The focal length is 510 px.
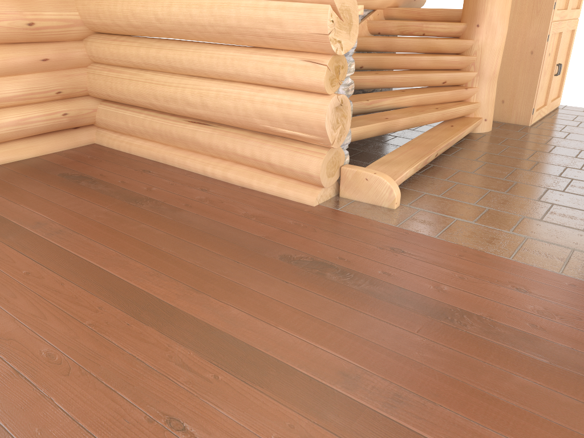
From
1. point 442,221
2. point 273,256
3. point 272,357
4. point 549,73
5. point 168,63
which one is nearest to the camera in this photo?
point 272,357

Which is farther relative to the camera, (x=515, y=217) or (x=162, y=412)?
(x=515, y=217)

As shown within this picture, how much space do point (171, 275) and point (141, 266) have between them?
24 centimetres

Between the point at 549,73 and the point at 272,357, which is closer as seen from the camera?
the point at 272,357

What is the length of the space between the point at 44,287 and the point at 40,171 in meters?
2.31

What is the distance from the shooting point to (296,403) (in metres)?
2.12

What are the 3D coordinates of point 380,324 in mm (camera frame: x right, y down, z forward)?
(462, 548, 2636)

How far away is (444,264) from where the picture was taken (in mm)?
3243

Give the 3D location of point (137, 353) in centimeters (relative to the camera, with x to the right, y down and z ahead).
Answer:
(-73, 64, 240)

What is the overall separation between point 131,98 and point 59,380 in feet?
11.7

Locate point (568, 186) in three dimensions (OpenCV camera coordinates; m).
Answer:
(2.54, -0.30, 4.64)

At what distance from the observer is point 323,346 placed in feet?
8.08

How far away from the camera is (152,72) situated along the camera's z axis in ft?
16.4

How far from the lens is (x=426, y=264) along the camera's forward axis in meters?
3.23

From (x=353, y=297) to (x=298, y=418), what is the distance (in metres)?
0.95

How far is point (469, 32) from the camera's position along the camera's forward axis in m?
6.09

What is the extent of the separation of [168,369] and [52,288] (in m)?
1.06

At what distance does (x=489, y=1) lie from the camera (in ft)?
19.3

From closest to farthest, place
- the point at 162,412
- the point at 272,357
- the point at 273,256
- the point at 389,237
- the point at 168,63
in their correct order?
the point at 162,412, the point at 272,357, the point at 273,256, the point at 389,237, the point at 168,63

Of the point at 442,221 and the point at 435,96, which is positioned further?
the point at 435,96

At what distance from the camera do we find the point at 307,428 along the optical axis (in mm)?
1993

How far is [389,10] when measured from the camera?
6610 millimetres

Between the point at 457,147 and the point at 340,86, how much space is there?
2.30 meters
